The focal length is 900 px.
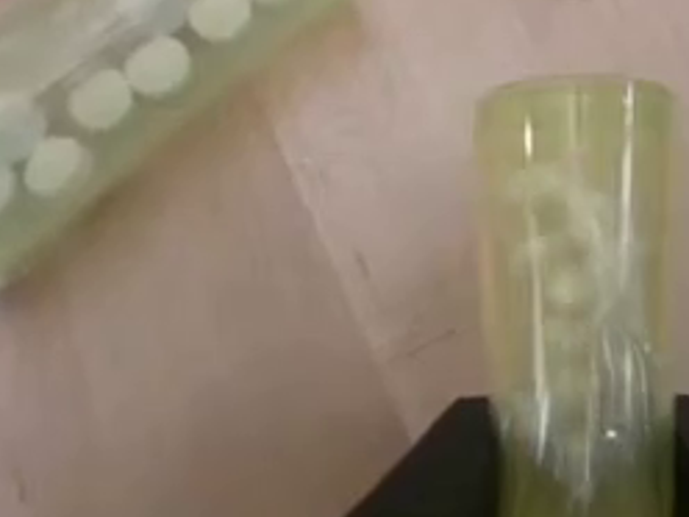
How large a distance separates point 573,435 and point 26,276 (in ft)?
0.220

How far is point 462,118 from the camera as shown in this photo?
107 mm

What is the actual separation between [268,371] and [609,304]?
0.041 m

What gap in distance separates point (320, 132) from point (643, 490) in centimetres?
5.5

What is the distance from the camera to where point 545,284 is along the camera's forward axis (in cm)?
9.4

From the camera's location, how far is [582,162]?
0.094 m

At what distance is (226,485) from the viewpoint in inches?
4.26

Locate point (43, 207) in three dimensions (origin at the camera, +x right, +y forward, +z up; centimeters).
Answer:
(-3.2, 10.6, 0.6)

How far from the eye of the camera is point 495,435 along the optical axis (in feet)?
0.305

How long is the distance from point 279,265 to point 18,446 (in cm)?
3.8

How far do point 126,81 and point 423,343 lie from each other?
4.4 centimetres

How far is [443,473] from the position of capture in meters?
0.082

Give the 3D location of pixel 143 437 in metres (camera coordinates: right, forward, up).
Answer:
(-0.023, 0.110, -0.021)

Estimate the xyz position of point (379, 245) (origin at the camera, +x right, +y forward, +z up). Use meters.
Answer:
(0.005, 0.108, 0.001)

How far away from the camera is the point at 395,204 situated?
10.8 centimetres

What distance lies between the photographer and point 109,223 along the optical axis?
0.373 feet

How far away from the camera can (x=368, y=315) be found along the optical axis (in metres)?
0.107

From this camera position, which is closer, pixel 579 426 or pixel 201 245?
pixel 579 426
